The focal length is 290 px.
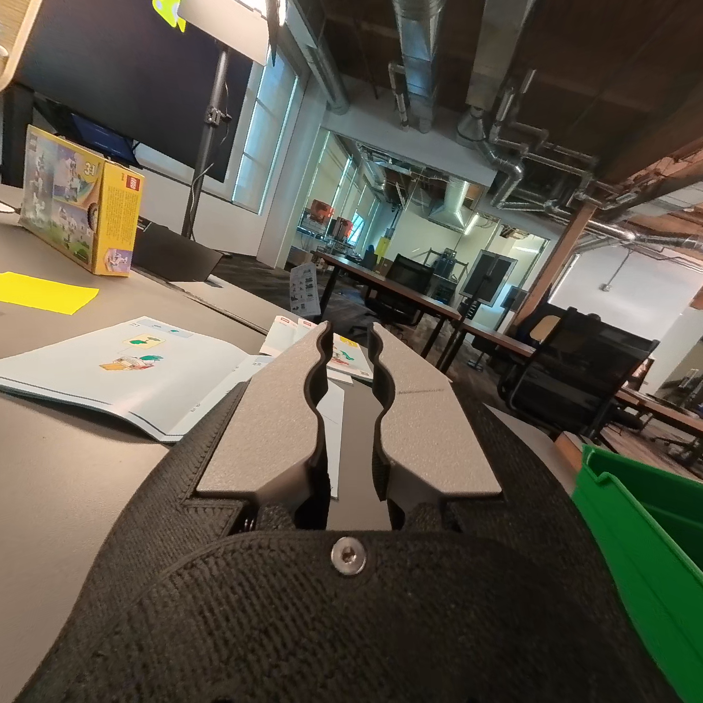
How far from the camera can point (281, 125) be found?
15.216ft

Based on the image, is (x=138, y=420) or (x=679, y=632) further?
(x=138, y=420)

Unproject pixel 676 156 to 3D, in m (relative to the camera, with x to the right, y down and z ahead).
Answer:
(4.064, -2.445, 3.692)

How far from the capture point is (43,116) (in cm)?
120.3

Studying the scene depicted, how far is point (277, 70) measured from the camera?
4.09 metres

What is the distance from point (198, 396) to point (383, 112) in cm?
571.0

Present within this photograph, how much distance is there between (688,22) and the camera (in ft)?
7.74

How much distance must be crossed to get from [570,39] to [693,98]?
1222 millimetres

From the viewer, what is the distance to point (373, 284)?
2.44 m

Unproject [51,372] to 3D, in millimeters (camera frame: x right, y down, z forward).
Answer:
(-209, 15, 205)

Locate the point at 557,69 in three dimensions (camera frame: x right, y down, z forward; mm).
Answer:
(2078, -2850, 2976)

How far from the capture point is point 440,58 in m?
3.20

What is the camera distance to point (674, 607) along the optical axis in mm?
117

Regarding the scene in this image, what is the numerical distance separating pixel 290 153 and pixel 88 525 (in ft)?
19.46

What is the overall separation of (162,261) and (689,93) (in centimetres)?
467.3

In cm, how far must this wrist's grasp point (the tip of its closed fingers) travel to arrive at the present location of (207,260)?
53.1

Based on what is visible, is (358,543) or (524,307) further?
(524,307)

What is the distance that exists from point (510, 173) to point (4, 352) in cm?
532.8

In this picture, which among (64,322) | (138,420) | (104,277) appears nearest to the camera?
(138,420)

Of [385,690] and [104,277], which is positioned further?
[104,277]

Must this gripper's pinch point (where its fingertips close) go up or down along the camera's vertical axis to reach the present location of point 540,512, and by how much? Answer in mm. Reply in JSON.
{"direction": "down", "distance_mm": 46}

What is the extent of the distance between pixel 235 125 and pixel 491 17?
2200 mm

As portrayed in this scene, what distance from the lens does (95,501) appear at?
0.480 ft

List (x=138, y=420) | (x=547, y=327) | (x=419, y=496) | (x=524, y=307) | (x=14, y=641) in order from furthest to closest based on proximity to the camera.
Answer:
(x=524, y=307) → (x=547, y=327) → (x=138, y=420) → (x=14, y=641) → (x=419, y=496)

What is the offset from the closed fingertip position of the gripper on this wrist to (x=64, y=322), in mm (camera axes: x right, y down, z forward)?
(-264, -14, 119)

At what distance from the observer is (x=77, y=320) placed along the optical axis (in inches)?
11.10

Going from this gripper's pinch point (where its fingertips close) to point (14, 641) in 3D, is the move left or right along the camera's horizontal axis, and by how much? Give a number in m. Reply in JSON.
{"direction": "left", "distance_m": 0.112}
